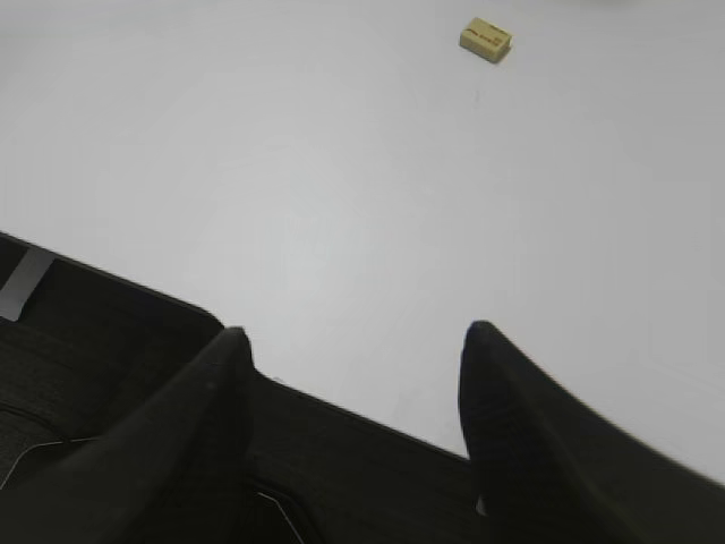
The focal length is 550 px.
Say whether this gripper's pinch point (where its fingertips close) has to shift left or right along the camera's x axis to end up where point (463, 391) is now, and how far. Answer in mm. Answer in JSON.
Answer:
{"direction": "right", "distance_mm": 22}

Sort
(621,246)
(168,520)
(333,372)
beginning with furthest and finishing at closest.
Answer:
1. (621,246)
2. (333,372)
3. (168,520)

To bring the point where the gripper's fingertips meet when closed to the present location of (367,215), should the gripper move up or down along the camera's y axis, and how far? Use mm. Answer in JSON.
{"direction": "up", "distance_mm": 48}

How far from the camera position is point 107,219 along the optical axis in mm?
359

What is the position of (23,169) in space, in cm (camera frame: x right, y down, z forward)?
(-22.9, -5.5, 37.6)

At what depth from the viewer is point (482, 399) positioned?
10.4 centimetres

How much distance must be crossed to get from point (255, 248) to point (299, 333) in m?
0.063

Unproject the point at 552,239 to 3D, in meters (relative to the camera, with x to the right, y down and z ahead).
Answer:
(0.115, -0.007, 0.342)

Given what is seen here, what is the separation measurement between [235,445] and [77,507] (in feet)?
0.143

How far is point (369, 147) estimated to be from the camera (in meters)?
0.375

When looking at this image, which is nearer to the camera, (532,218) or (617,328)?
(617,328)

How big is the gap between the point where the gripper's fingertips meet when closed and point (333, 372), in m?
0.198

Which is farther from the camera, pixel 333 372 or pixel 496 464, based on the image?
pixel 333 372

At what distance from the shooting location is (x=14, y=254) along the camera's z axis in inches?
43.42

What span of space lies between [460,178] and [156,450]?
0.310 metres

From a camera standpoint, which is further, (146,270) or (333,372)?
(146,270)

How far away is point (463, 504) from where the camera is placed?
3.073ft

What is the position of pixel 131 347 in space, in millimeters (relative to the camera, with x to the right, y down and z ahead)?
(-428, 177, 1028)

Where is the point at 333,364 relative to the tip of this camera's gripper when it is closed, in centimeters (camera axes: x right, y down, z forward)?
(-1.7, 3.9, 19.4)

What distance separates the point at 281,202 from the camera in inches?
14.14

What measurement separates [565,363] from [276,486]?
77.9 centimetres

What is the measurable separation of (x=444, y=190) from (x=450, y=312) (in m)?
0.082

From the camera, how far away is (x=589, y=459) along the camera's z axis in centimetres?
7.1

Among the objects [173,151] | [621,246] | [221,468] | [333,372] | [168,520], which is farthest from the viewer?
[173,151]

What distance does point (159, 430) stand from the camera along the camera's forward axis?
8.0 centimetres

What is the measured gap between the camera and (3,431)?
3.213ft

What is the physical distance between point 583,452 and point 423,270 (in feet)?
0.866
